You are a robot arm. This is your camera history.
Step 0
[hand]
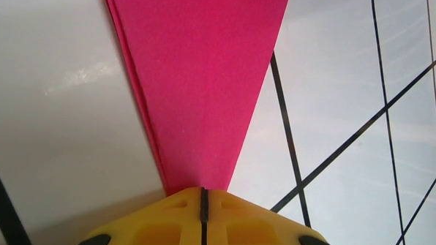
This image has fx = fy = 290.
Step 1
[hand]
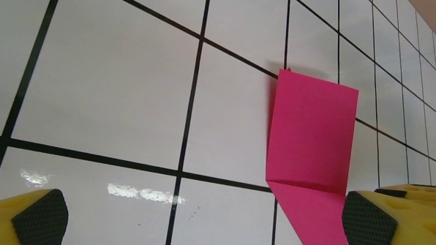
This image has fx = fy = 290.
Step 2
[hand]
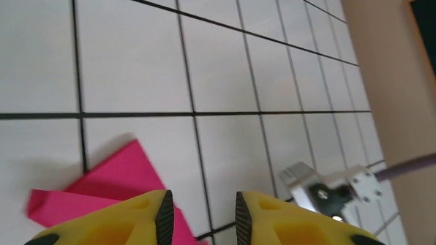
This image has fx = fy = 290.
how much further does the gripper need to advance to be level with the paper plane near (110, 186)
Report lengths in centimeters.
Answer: 7.4
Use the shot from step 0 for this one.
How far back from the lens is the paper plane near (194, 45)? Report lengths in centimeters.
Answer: 9.4
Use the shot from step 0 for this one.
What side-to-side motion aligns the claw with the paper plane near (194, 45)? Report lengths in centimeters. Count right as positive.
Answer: -0.3
